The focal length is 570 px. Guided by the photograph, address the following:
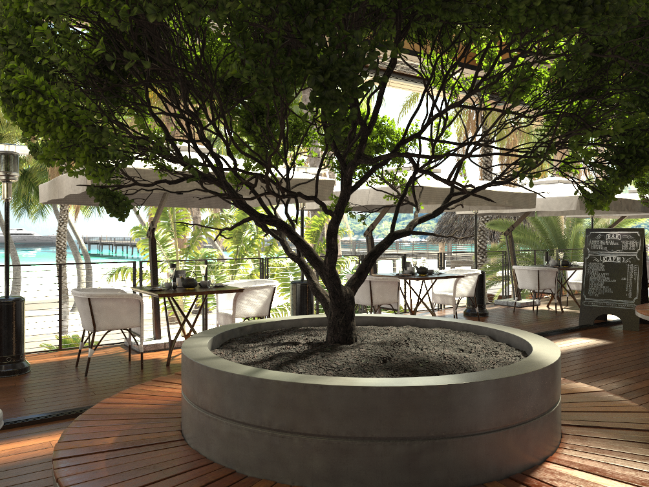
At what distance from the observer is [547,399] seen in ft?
6.74

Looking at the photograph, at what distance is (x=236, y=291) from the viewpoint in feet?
19.5

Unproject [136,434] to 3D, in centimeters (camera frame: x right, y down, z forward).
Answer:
(-74, 76, 229)

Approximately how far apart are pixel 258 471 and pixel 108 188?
1310 millimetres

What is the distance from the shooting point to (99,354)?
634 cm

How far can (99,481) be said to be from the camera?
73.0 inches

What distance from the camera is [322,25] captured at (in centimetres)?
124

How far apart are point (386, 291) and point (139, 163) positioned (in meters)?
3.69

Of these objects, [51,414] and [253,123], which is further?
[51,414]

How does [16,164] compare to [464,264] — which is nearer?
[16,164]

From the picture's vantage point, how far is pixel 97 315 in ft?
17.6

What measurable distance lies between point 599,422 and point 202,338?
175cm

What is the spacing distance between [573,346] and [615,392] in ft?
6.51

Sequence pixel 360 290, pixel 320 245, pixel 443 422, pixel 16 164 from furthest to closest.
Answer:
pixel 320 245 → pixel 360 290 → pixel 16 164 → pixel 443 422

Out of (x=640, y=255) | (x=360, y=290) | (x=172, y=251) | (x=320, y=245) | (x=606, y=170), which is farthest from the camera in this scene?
(x=320, y=245)

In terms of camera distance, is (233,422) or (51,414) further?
(51,414)

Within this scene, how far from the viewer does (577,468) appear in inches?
76.7

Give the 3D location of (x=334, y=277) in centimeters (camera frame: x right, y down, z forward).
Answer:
(4, 14, 242)

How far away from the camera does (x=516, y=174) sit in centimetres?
151

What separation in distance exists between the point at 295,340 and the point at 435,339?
25.2 inches

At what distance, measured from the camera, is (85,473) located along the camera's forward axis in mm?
1925

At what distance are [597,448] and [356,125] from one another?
150 centimetres

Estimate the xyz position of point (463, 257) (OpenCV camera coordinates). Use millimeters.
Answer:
(9932, 1014, 41085)
